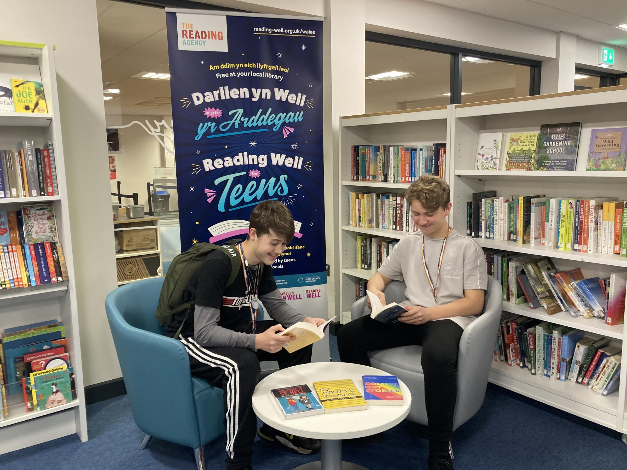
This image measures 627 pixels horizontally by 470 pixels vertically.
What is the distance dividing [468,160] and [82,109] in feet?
7.39

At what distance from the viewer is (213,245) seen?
7.07 ft

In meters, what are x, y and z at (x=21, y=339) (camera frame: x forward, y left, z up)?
(2.37, 1.46, -0.52)

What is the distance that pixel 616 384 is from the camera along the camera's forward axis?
2406 millimetres

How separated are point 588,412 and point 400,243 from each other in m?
1.23

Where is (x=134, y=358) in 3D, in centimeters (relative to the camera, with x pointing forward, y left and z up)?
(201, 76, -52)

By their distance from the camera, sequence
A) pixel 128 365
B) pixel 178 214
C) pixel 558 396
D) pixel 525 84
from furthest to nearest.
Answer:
pixel 525 84 > pixel 178 214 > pixel 558 396 > pixel 128 365

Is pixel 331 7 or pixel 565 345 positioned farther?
pixel 331 7

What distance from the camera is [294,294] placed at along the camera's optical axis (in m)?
3.14

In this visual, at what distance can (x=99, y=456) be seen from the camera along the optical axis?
2303mm

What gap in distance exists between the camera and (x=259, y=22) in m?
2.93

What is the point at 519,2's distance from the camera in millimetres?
4367

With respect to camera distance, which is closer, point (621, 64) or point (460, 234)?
point (460, 234)

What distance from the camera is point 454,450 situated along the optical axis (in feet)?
7.50

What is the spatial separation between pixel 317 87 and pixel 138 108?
1.16m

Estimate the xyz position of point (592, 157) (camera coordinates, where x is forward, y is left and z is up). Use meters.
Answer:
(2.35, -1.38, 0.38)

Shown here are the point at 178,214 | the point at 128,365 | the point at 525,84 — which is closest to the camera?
the point at 128,365

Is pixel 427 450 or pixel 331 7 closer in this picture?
pixel 427 450

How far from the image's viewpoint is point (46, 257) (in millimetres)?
2324

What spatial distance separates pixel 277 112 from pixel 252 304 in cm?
133

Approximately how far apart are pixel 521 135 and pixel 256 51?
1659 millimetres

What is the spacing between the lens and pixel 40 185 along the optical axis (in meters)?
2.30

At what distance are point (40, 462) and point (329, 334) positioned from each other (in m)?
2.14
